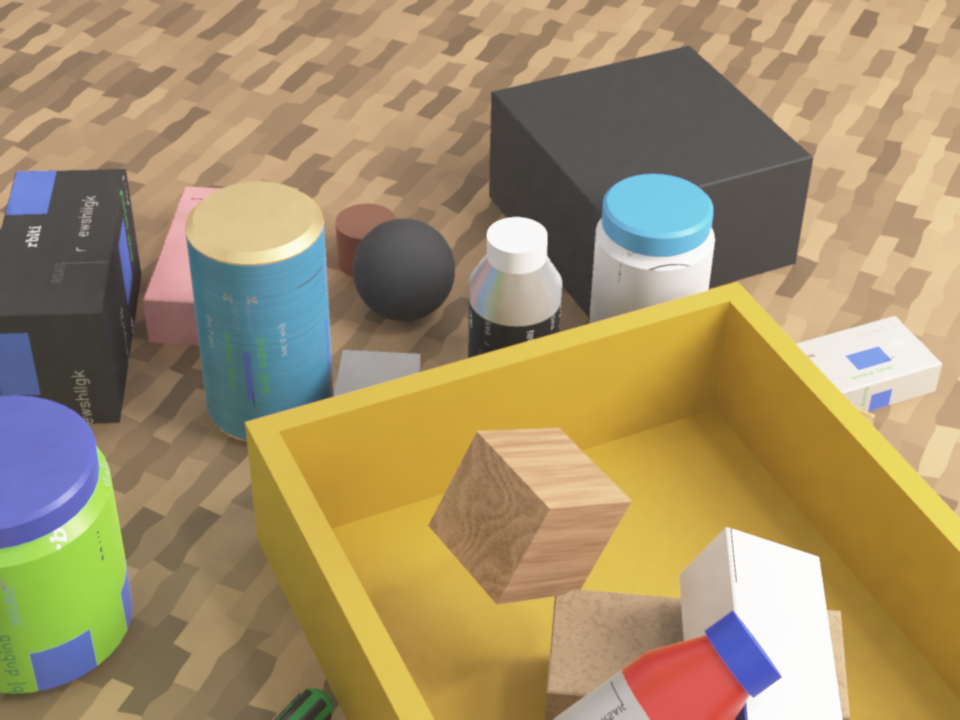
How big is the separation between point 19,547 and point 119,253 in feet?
0.800

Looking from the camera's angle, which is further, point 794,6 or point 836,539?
point 794,6

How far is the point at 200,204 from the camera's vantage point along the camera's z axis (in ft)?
2.646

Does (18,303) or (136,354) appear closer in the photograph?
(18,303)

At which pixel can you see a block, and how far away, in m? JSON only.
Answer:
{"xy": [528, 514], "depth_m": 0.673}

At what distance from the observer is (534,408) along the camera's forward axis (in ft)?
2.682

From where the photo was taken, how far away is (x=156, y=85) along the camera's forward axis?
1.123 m

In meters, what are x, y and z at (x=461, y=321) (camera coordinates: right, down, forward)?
(-0.010, -0.022, 0.935)

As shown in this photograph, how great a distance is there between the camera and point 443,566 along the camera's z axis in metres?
0.790

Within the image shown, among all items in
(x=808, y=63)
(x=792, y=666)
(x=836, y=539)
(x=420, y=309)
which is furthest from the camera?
(x=808, y=63)

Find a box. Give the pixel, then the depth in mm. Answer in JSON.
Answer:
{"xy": [875, 363], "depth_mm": 880}

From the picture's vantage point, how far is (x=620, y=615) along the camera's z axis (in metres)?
0.706

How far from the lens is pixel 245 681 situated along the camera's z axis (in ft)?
2.426

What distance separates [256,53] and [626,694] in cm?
67.9

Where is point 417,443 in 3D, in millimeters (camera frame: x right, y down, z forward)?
(-30, 40, 797)

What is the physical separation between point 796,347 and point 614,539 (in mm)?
127

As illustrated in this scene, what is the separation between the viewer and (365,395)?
77.3cm

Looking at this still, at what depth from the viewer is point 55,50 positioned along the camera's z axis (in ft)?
3.795

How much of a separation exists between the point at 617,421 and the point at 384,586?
0.504 ft
